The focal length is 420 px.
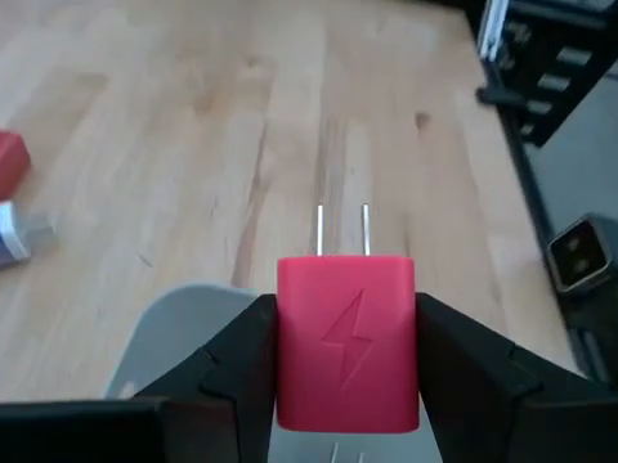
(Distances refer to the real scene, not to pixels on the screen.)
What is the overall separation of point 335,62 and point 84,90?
0.24 meters

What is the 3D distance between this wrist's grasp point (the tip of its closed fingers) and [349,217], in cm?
21.2

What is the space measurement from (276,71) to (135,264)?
0.25 m

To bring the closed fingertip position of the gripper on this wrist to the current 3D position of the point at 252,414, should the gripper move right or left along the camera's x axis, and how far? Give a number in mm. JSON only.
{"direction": "left", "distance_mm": 18}

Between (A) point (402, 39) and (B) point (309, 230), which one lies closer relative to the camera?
(B) point (309, 230)

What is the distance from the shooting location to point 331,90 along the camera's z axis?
1.348 feet

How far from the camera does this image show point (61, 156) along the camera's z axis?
30.0 centimetres

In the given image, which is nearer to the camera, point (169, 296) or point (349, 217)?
point (169, 296)

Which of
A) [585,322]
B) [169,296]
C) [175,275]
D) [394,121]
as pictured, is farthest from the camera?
[394,121]

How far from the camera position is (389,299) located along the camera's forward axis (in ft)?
0.31

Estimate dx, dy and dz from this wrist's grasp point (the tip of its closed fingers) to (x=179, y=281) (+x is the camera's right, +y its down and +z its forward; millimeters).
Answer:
(-90, 11, 150)

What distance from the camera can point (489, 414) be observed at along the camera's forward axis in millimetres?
65

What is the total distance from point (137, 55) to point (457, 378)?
0.41 m

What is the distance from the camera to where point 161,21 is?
42.8 cm

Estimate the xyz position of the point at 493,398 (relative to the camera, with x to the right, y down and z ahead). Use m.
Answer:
(0.028, 0.026, 0.064)

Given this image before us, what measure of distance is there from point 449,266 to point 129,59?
1.098 ft

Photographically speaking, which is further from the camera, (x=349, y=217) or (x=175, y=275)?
(x=349, y=217)

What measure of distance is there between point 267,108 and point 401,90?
14.9 centimetres

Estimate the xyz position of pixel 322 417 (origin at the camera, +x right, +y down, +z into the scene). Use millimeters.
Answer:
(3, 40, 88)

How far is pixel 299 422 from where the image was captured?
88 mm

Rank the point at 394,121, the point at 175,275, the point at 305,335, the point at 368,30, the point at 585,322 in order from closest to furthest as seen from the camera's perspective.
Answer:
the point at 305,335 < the point at 175,275 < the point at 585,322 < the point at 394,121 < the point at 368,30

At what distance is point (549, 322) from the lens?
0.30 meters

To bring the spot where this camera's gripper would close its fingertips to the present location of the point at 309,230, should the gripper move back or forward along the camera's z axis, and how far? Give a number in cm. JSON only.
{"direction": "forward", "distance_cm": 19.3}

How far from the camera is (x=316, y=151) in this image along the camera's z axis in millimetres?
354

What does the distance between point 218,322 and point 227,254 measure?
0.10 metres

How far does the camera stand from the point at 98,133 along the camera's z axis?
1.050 ft

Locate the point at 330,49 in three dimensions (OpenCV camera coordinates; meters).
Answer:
(0.023, -0.199, 0.456)
